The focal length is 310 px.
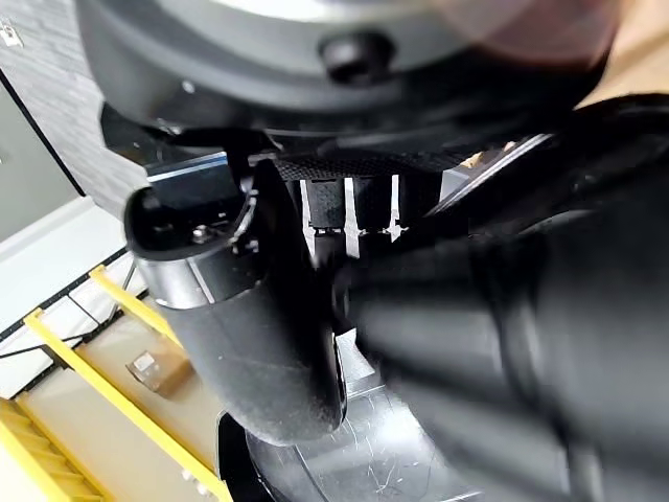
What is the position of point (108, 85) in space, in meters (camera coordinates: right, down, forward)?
(-0.033, -0.025, 0.045)

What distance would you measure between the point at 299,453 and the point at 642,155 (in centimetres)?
15.7

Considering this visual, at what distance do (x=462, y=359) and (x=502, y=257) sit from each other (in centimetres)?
2.2

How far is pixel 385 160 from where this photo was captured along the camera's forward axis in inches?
3.20

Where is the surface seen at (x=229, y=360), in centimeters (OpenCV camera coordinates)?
(-2.0, 1.9, 6.1)

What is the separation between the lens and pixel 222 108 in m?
0.045

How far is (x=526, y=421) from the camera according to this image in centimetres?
6.6

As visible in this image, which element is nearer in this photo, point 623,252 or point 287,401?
point 623,252

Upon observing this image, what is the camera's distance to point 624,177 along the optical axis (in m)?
0.066

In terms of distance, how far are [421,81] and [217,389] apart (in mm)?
68

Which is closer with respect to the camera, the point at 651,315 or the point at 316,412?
the point at 651,315

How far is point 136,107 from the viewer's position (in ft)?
0.154

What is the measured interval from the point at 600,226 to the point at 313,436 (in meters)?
0.076

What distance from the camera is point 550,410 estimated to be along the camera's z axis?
6.2cm

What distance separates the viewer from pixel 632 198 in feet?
0.171

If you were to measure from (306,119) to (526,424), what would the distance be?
7.4 cm

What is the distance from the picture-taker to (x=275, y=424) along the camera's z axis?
7.2cm

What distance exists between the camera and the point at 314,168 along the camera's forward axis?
0.085 m

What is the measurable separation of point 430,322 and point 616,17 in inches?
2.34

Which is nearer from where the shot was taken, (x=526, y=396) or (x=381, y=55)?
(x=381, y=55)

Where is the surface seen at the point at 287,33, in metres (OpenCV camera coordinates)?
(-0.005, -0.026, 0.037)
